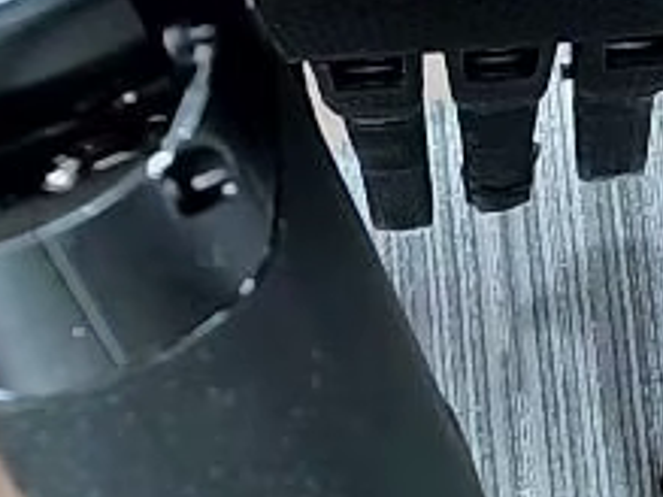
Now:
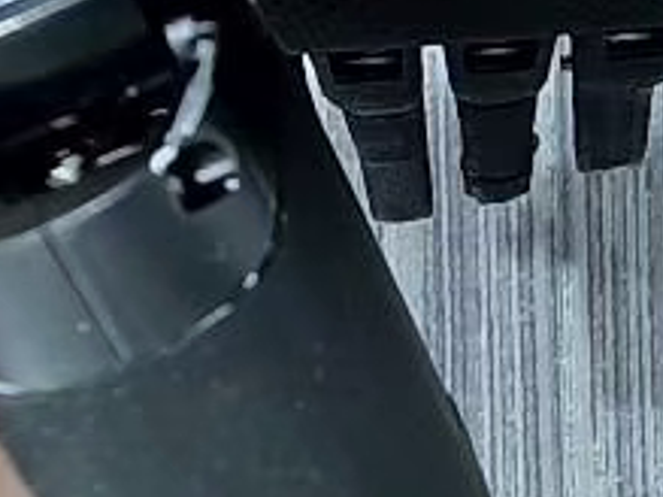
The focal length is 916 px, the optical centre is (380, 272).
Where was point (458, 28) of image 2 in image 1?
on the gripper
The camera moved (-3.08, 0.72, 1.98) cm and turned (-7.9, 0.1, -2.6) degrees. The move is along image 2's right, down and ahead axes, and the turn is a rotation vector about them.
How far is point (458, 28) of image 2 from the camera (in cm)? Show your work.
Same point in image 1: it moves with the camera, so can't triangulate
Depth: about 7.2 cm
